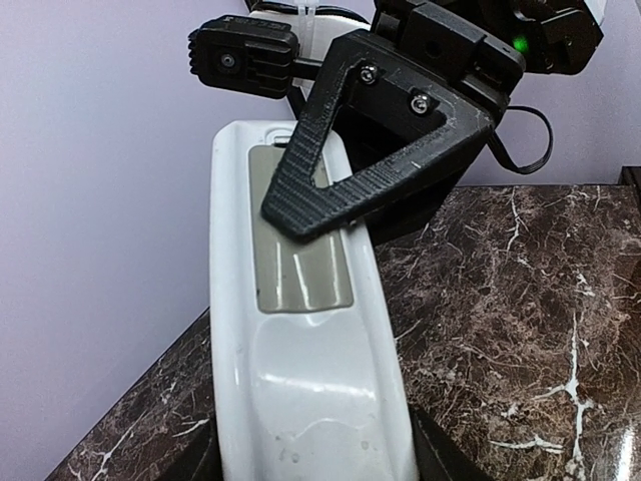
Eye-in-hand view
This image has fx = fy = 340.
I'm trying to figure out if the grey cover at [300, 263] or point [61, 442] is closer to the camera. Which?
The grey cover at [300, 263].
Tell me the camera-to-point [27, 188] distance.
39.8 cm.
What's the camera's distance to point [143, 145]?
54.9 cm.
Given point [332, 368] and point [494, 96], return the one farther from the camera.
Point [494, 96].
